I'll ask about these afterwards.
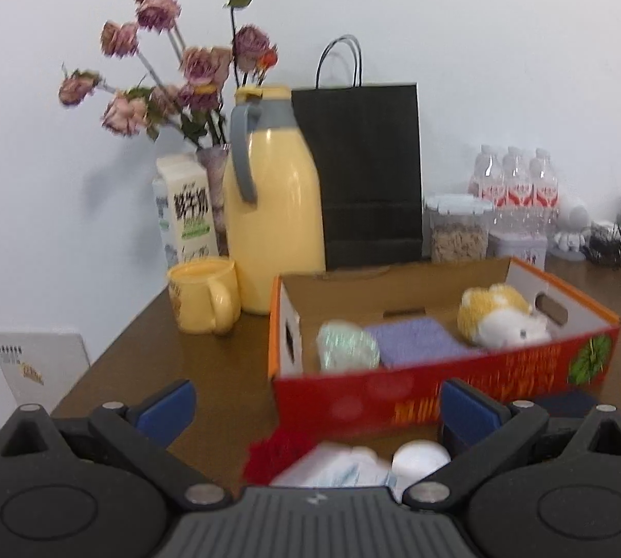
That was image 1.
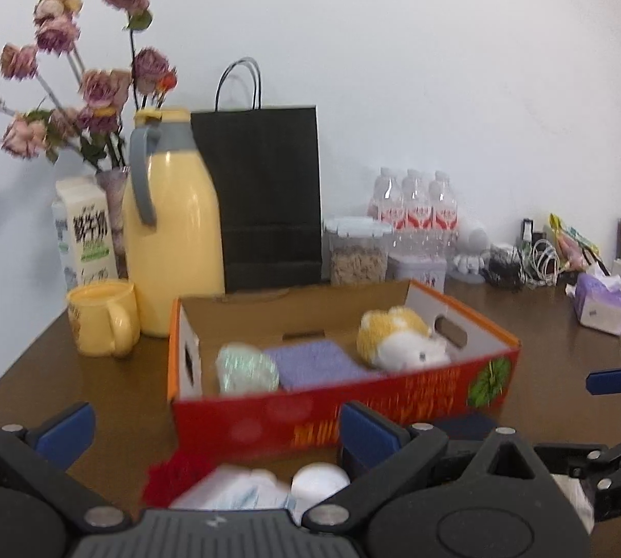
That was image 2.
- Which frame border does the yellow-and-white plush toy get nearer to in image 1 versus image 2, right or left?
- Right.
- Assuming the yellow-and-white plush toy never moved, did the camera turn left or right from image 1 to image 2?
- Right.
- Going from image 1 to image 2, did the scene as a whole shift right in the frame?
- No.
